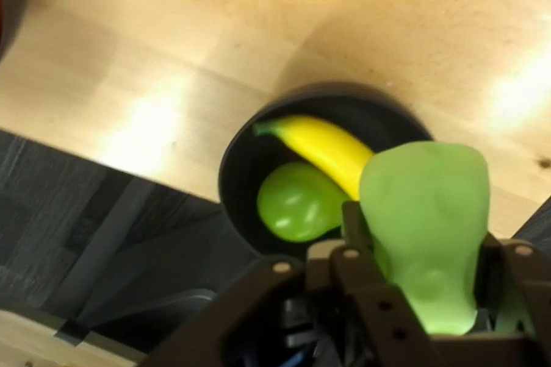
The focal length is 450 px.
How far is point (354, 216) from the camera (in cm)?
15.3
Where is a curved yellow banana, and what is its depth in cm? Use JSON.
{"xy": [319, 141], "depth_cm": 33.1}
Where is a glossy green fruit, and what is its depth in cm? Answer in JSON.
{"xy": [302, 199], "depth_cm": 35.1}
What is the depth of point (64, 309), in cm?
100.5
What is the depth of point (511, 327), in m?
0.11
